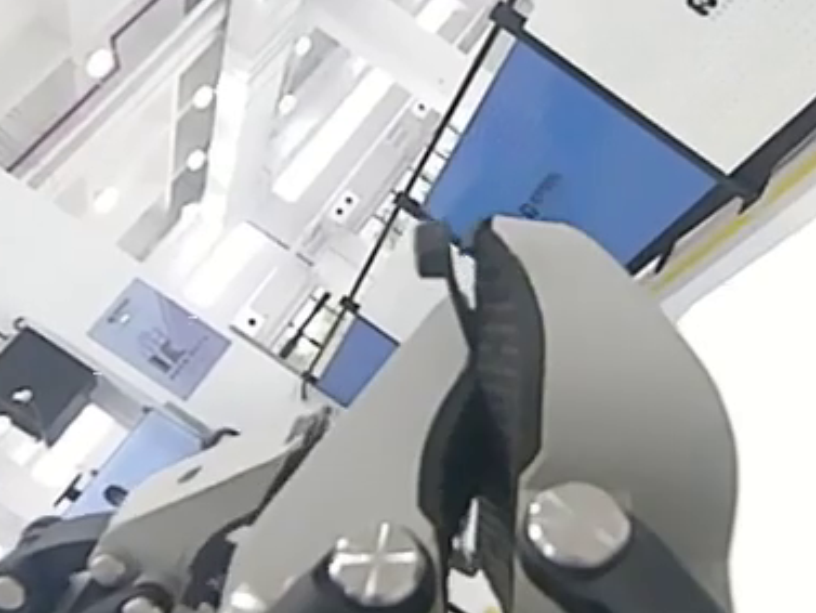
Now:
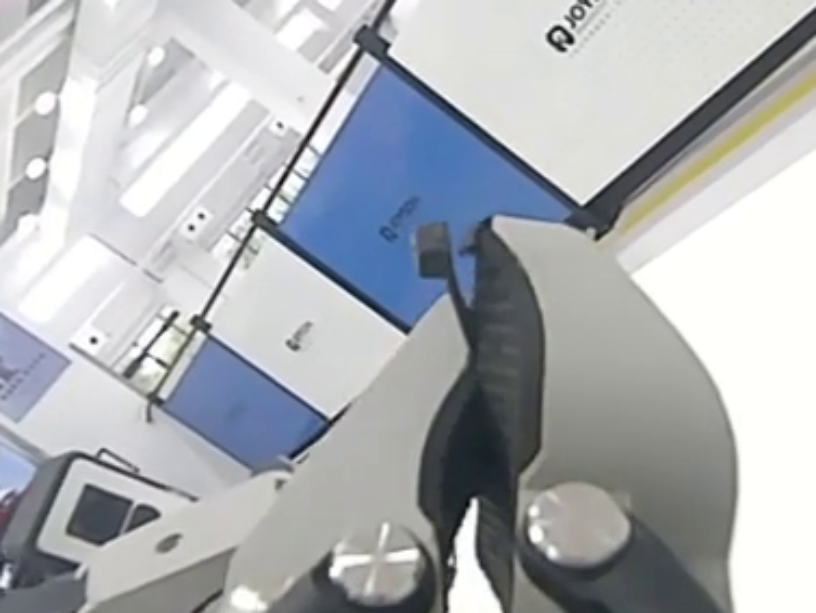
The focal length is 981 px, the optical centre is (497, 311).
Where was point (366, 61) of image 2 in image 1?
[503, 38]
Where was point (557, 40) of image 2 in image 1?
[698, 3]
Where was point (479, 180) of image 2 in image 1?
[619, 152]
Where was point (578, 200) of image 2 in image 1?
[723, 169]
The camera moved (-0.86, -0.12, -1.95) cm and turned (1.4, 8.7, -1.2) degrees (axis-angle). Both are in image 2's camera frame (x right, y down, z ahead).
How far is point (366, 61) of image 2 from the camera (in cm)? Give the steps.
Same point in image 1: (503, 38)
Lens distortion: small
Without the rotation = (503, 38) rotated by (-1.4, -8.7, 1.2) degrees = (359, 60)
Disparity in x = 359 - 366 = -7 px, too small to triangulate
Depth by eye: about 345.1 cm
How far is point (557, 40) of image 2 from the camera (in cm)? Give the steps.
Same point in image 1: (698, 3)
Lens distortion: small
Without the rotation = (698, 3) rotated by (-1.4, -8.7, 1.2) degrees = (551, 38)
Disparity in x = 551 - 557 = -6 px, too small to triangulate
Depth by eye: about 297.1 cm
